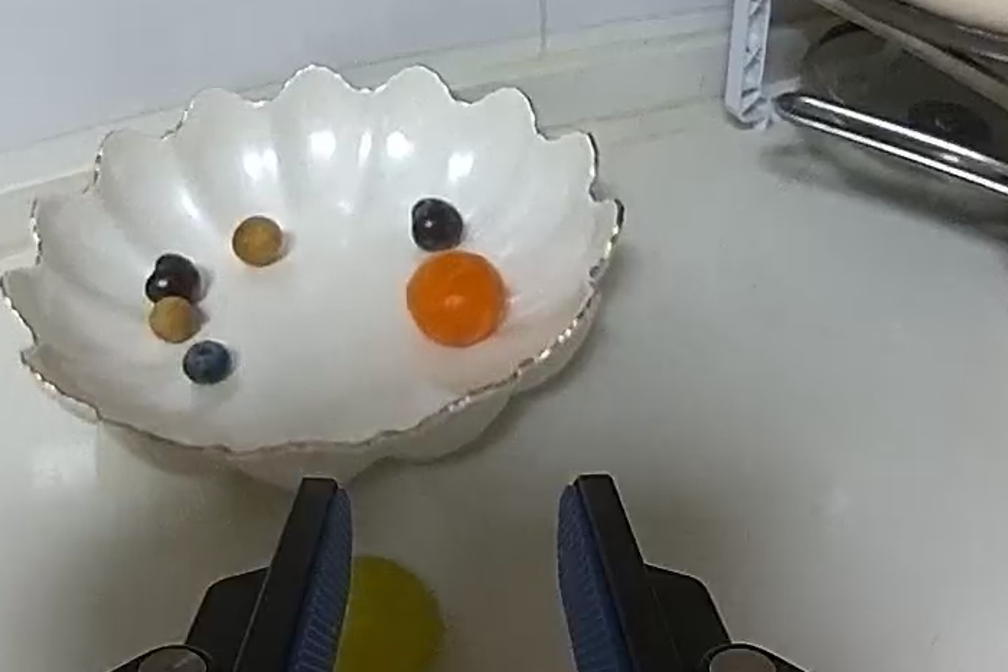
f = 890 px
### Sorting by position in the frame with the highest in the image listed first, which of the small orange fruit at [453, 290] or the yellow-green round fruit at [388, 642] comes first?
The small orange fruit.

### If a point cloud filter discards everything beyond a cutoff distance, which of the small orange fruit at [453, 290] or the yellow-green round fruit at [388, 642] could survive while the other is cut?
The yellow-green round fruit.

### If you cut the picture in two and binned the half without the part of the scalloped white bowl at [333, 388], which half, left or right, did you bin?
Right.

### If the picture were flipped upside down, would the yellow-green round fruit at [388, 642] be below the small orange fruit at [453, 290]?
No.

